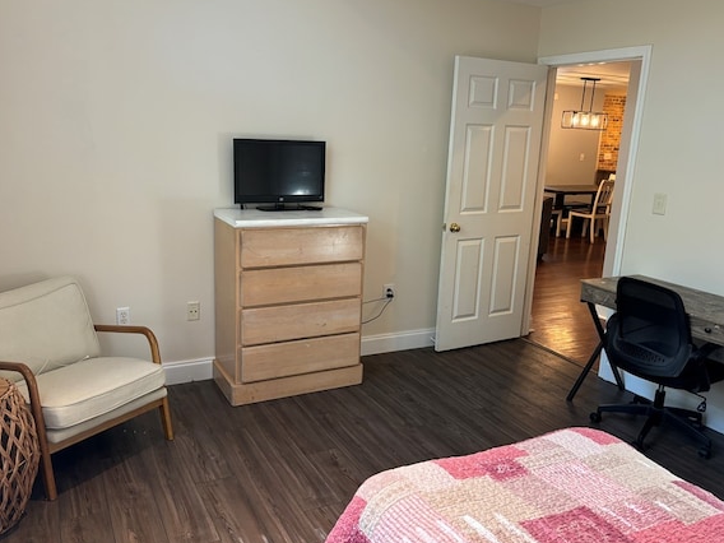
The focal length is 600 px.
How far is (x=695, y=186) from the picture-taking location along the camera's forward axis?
3334 millimetres

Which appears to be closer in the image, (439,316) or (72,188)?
(72,188)

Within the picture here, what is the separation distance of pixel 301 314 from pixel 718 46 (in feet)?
8.72

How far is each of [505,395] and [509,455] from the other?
1.97m

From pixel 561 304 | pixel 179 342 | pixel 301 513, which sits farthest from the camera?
pixel 561 304

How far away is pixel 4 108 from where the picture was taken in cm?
288

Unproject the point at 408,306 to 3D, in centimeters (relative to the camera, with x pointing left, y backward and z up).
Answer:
(-33, -430, -25)

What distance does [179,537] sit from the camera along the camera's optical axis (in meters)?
2.26

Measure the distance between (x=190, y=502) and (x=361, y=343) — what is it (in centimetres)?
181

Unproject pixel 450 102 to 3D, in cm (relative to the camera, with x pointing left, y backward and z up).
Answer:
(-61, -411, 116)

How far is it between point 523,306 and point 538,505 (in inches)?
127

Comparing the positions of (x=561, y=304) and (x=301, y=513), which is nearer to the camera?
(x=301, y=513)

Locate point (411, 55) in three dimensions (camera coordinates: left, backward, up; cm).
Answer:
(-32, -389, 140)

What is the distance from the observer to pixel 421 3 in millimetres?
3832

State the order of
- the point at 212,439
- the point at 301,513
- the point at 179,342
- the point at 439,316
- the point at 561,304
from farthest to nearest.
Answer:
the point at 561,304
the point at 439,316
the point at 179,342
the point at 212,439
the point at 301,513

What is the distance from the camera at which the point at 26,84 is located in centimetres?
291

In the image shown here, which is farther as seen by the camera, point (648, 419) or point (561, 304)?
point (561, 304)

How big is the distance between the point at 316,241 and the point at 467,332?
1.59 metres

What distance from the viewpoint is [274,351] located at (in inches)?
133

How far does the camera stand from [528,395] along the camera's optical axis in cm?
369

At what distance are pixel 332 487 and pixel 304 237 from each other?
4.38 ft

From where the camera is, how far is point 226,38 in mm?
3311

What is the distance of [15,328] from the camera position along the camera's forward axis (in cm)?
272
